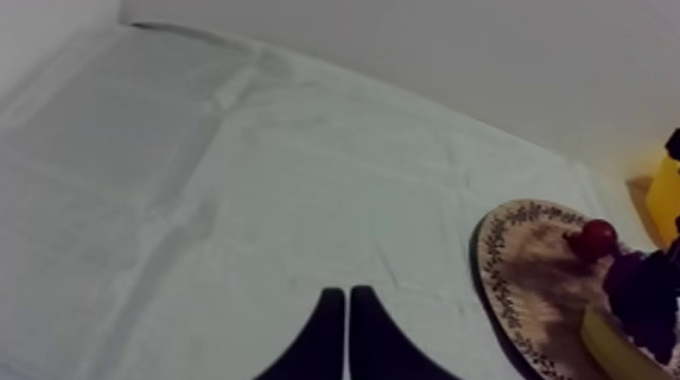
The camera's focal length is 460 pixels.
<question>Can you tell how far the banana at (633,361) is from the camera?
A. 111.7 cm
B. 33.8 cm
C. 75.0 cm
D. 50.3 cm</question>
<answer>B. 33.8 cm</answer>
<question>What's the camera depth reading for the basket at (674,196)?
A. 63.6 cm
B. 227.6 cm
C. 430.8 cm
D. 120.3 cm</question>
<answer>A. 63.6 cm</answer>
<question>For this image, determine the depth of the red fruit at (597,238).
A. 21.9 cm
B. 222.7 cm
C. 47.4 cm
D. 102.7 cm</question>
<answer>C. 47.4 cm</answer>
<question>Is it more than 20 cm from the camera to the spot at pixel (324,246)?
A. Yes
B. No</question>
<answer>A. Yes</answer>
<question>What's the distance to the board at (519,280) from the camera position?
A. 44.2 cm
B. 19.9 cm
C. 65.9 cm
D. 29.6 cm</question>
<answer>A. 44.2 cm</answer>
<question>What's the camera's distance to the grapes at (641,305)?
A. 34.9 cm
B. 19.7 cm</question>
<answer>A. 34.9 cm</answer>
